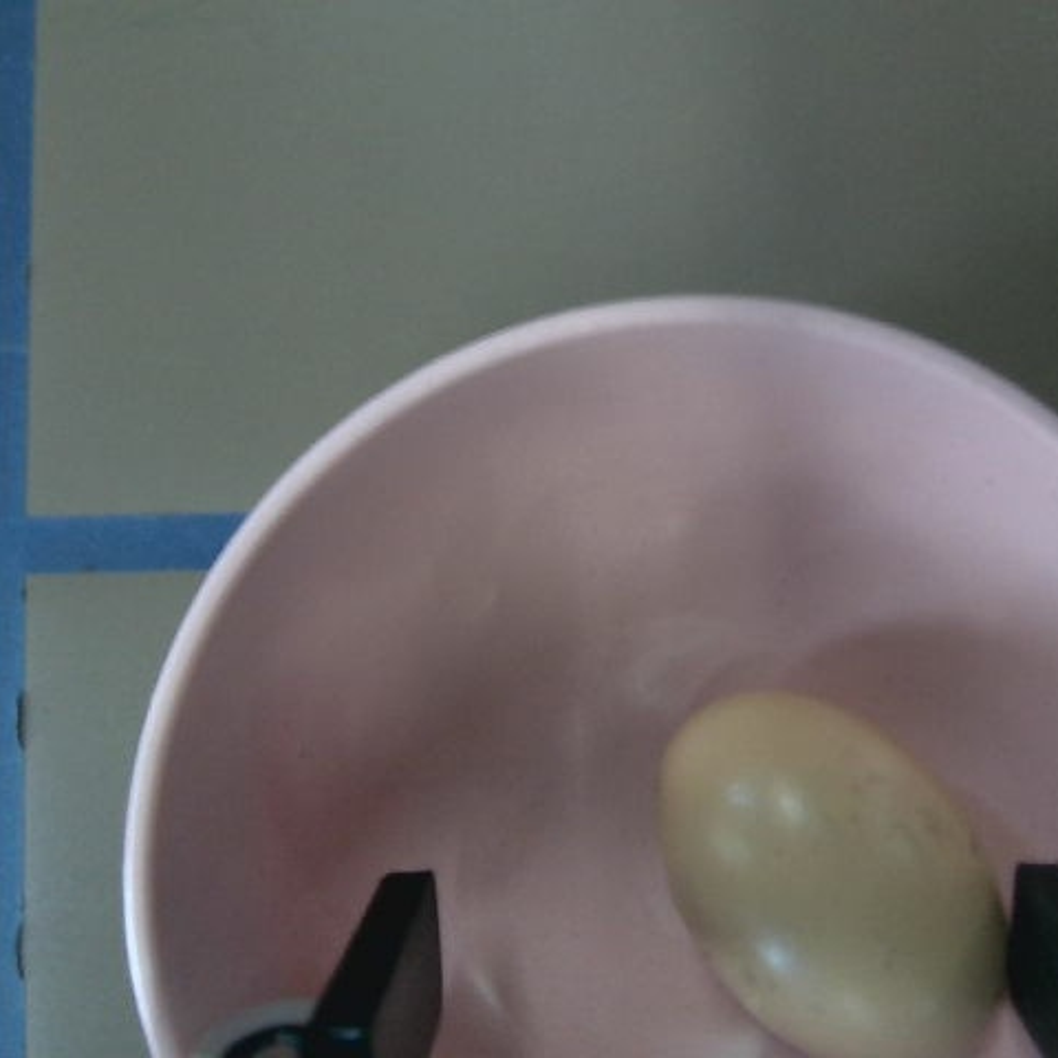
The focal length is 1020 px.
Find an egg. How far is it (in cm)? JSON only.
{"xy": [836, 898], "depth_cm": 13.8}
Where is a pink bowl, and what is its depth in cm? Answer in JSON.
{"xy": [629, 512], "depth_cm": 15.5}
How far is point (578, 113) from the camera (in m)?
0.177
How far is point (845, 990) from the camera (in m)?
0.138
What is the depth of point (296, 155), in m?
0.178
